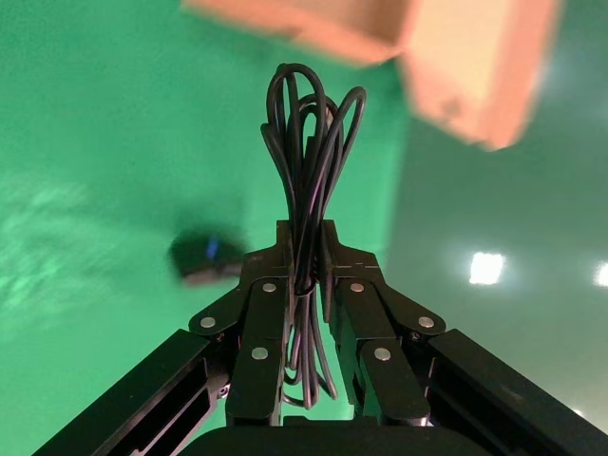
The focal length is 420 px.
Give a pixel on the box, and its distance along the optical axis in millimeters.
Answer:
(408, 48), 392 millimeters

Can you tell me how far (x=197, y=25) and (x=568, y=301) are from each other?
57.6cm

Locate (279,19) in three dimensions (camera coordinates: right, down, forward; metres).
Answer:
(-0.020, -0.166, 0.330)

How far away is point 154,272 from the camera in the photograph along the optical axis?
35.8cm

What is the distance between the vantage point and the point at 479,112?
1.491ft

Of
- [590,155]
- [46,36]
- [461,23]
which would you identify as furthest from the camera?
[590,155]

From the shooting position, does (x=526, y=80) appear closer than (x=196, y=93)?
No

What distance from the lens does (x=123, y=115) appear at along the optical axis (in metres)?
0.33

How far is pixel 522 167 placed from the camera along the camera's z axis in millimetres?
509

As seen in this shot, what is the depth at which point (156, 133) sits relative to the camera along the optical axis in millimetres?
343

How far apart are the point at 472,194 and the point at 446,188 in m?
0.04

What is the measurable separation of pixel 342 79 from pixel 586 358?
545 mm

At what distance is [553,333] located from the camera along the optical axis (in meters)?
0.58

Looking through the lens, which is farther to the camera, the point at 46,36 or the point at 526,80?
the point at 526,80

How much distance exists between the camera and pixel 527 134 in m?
0.51

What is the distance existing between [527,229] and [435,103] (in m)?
0.22

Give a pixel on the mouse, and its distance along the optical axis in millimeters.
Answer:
(203, 257), 372 millimeters

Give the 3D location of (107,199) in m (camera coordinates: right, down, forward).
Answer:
(-0.163, -0.024, 0.335)

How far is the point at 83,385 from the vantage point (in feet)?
1.15
